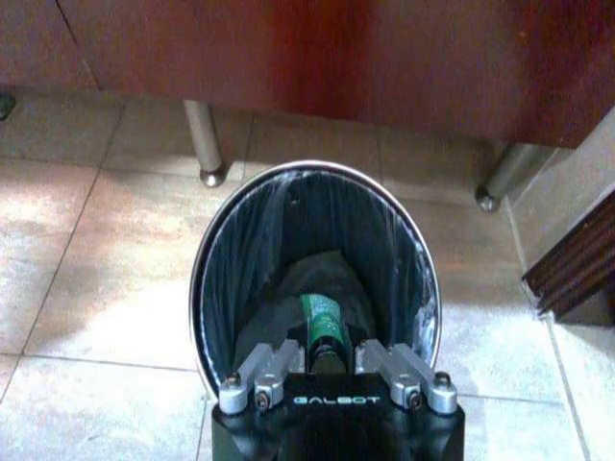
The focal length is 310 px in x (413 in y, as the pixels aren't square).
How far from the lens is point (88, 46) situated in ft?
1.36

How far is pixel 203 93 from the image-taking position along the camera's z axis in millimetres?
456

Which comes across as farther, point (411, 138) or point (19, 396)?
point (411, 138)

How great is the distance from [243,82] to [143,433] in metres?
0.43

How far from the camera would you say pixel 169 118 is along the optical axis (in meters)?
0.75

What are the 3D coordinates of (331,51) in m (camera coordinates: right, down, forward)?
(0.027, -0.181, 0.408)

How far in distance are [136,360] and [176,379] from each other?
0.242 feet

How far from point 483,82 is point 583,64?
122 mm

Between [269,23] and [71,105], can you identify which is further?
[71,105]

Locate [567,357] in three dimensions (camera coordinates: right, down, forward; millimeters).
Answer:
(465, 164, 563)

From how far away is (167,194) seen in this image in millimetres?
664

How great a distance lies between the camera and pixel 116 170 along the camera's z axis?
0.68 metres

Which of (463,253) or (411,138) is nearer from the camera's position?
(463,253)

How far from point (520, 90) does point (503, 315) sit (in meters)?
0.32

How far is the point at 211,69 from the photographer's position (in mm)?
430

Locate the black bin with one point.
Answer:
(240, 259)

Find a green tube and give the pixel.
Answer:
(322,327)

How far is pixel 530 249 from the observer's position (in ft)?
2.05

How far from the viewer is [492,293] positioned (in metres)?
0.62
